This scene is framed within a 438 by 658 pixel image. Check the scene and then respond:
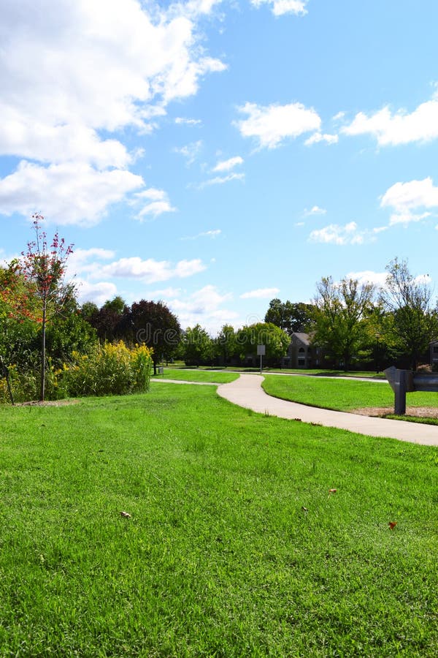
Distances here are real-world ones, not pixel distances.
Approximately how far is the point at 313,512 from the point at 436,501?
128 cm

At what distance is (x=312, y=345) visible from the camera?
56562mm

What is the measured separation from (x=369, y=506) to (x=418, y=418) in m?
5.88

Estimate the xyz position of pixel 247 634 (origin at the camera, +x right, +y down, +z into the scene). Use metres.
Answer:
(0.14, 1.55, 2.16)

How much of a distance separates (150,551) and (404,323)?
40.5 meters

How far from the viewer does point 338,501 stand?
3854 mm

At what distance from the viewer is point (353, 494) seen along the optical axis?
4.08 meters

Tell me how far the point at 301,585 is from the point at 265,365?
57521 mm

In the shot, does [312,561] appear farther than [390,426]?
No

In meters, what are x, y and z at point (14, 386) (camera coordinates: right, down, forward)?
(-6.15, 1.72, 12.79)

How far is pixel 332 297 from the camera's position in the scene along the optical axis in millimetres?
49156

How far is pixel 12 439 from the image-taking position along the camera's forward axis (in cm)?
616

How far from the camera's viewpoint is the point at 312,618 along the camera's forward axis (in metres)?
2.28

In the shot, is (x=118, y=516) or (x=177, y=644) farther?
(x=118, y=516)

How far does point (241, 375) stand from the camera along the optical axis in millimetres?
31359

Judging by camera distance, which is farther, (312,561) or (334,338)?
(334,338)

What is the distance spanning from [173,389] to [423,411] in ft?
30.9

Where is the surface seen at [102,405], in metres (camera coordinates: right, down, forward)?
(-2.94, 1.93, 10.77)

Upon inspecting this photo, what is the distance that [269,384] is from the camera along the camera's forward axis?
20516 mm

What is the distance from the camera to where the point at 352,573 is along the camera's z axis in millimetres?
2680

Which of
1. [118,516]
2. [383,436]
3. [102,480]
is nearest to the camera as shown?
[118,516]

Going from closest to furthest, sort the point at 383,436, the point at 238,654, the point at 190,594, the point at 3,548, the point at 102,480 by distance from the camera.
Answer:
the point at 238,654, the point at 190,594, the point at 3,548, the point at 102,480, the point at 383,436

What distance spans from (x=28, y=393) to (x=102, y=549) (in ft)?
36.7
